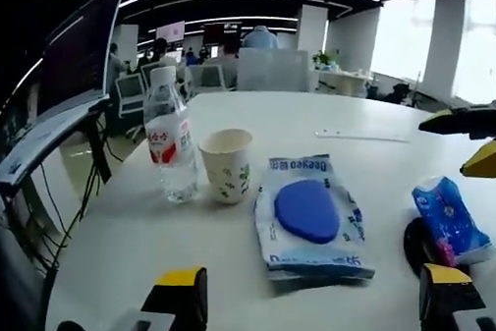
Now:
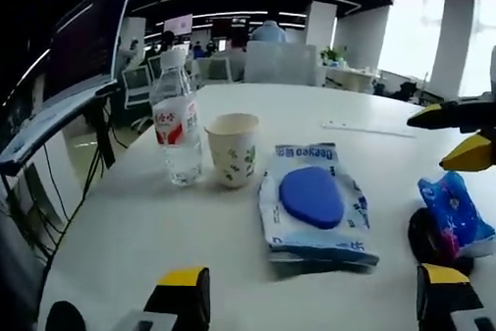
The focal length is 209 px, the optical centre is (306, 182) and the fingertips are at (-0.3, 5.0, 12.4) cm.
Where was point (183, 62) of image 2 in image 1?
[174, 76]
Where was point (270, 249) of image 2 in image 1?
[267, 268]
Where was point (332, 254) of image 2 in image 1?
[329, 270]
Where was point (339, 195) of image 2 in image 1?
[334, 208]
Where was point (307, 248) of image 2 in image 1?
[304, 266]
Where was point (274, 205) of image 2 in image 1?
[270, 222]
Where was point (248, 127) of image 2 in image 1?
[242, 145]
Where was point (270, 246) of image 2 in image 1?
[268, 264]
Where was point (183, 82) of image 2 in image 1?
[174, 98]
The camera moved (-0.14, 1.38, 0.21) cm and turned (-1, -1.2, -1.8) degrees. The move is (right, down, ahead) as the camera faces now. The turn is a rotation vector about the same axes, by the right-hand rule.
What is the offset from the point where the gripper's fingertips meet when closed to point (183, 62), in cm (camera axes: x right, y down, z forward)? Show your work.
Match in image 1: (174, 76)
Lens distortion: too large to triangulate
Depth ≈ 18.1 cm
Right of the camera ≈ -14.4 cm
Down from the camera ≈ -13.9 cm
From the fingertips = (right, down, depth) − fingertips = (-14.4, -13.9, 18.1) − (-0.3, 5.0, 12.4) = (-14.1, -18.9, 5.7) cm
Would the fingertips close on that exact spot? no
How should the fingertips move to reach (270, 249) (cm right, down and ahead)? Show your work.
Match in image 1: (267, 268)
Lens distortion: too large to triangulate
Depth ≈ 16.1 cm
Right of the camera ≈ -2.9 cm
Down from the camera ≈ 5.4 cm
From the fingertips = (right, down, depth) − fingertips = (-2.9, 5.4, 16.1) − (-0.3, 5.0, 12.4) = (-2.6, 0.4, 3.7) cm
Would the fingertips close on that exact spot? no
